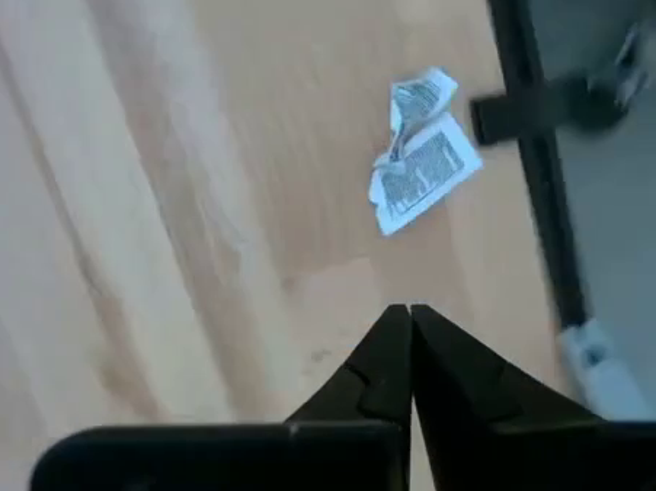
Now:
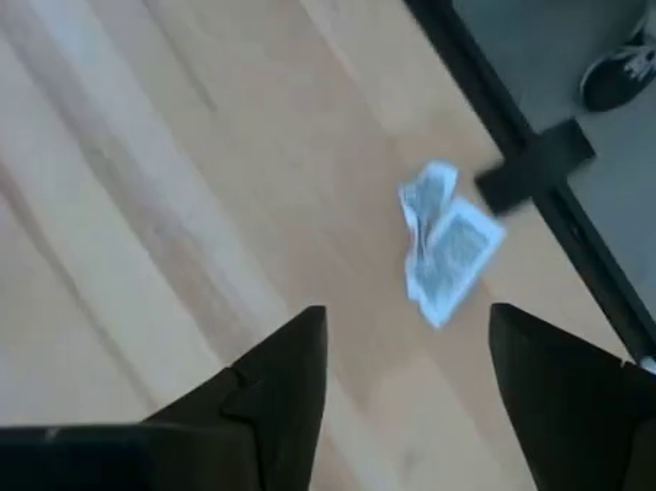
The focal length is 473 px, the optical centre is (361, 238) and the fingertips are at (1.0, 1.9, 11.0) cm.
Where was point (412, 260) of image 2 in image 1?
[384, 160]
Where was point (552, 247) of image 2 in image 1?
[520, 197]
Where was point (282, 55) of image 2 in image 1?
out of view
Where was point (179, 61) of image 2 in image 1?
out of view
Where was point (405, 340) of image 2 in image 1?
[350, 240]
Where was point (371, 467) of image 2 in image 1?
[279, 351]
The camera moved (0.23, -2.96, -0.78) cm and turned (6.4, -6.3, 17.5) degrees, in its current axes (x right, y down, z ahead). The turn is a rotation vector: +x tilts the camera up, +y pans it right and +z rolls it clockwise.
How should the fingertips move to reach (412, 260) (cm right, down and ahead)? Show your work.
Match in image 1: (384, 160)
Lens distortion: small
With the camera's turn undone = (384, 160) rotated by (-6.4, 6.3, -17.5) degrees = (419, 201)
Parallax in y = 201 - 260 = -59 px
Pixels from centre = 201 - 238 = -37 px
Depth = (focal length * move down - pixels from centre * move ahead) / parallax = (473 * (-2.96) - (-37) * (-0.78)) / (-59) = (-1400.08 - 28.86) / (-59) = -1428.94 / (-59) = 24.2 cm
Right of the camera = (x - centre x) * depth / focal length = (412 - 361) * 24.2 / 473 = 2.6 cm
Down from the camera = (y - centre y) * depth / focal length = (260 - 238) * 24.2 / 473 = 1.1 cm
Offset = (right, down, depth) - fingertips = (2.6, 1.1, 24.2) - (1.0, 1.9, 11.0) = (1.6, -0.8, 13.2) cm
Would closing now pinch that exact spot? no
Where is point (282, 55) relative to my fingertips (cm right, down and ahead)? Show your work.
Match in image 1: out of view, so can't triangulate
Depth by eye ~ 24.2 cm
Right of the camera = (x - centre x) * depth / focal length = (282 - 361) * 24.2 / 473 = -4.0 cm
Down from the camera = (y - centre y) * depth / focal length = (55 - 238) * 24.2 / 473 = -9.4 cm
Offset = (right, down, depth) - fingertips = (-4.0, -9.4, 24.2) - (1.0, 1.9, 11.0) = (-5.0, -11.3, 13.2) cm
Would closing now pinch that exact spot? no
